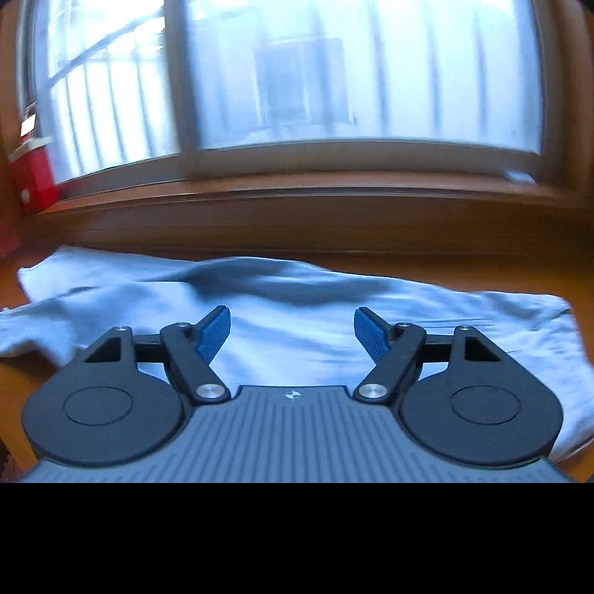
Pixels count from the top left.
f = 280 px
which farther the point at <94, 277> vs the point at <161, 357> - the point at <94, 277>
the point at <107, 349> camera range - 6.8 centimeters
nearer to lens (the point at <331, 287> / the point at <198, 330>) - the point at <198, 330>
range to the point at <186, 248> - 39.9 centimeters
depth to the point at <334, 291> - 26.3 centimeters
